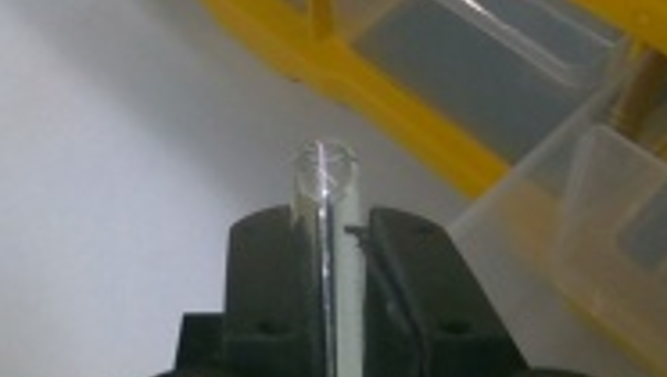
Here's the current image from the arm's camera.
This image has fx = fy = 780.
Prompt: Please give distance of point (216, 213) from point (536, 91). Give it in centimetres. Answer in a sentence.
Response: A string stretched from point (216, 213) to point (536, 91) would measure 12.4 cm.

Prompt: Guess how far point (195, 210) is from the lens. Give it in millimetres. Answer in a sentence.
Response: The camera is separated from point (195, 210) by 292 mm.

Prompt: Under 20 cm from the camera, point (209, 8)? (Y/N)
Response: N.

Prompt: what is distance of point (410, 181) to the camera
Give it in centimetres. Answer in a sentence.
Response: The distance between the lens and point (410, 181) is 29.3 cm.

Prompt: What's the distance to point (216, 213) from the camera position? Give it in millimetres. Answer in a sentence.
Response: In camera coordinates, point (216, 213) has a depth of 291 mm.

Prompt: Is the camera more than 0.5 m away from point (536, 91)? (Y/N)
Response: N.

